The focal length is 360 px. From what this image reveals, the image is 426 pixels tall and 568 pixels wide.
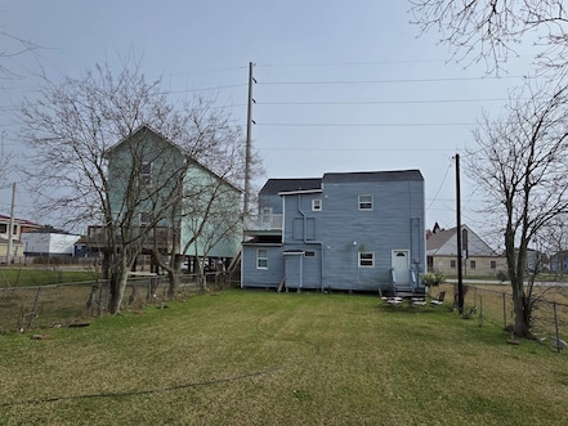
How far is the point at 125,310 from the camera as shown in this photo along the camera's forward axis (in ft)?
36.9

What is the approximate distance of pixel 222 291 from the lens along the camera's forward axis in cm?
1845

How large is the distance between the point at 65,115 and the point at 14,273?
756 inches

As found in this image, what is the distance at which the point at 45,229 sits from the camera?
1287 cm

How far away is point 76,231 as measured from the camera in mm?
12539

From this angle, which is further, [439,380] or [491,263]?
[491,263]

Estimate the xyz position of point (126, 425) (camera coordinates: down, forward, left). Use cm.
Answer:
(229, 369, 167)

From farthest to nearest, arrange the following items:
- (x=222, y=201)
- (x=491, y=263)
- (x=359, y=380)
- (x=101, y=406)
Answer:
(x=491, y=263) > (x=222, y=201) > (x=359, y=380) > (x=101, y=406)

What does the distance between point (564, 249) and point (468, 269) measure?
36.8 metres

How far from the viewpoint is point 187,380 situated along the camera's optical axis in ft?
16.7

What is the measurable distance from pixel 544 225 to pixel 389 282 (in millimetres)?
10564

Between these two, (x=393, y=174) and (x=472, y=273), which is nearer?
(x=393, y=174)

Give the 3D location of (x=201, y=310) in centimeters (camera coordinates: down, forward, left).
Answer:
(335, 1187, 276)

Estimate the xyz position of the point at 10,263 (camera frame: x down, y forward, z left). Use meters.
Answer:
(5.03, 35.00, 26.19)

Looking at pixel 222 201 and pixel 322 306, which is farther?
pixel 222 201

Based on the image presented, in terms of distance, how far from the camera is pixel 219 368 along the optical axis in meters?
5.61

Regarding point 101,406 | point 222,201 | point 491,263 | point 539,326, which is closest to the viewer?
point 101,406

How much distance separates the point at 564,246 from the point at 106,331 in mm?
11185

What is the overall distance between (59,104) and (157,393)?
31.3 ft

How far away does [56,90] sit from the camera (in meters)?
10.7

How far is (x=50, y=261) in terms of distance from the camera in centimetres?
3272

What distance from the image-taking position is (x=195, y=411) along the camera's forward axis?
4.05 meters

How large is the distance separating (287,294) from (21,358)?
43.1 feet
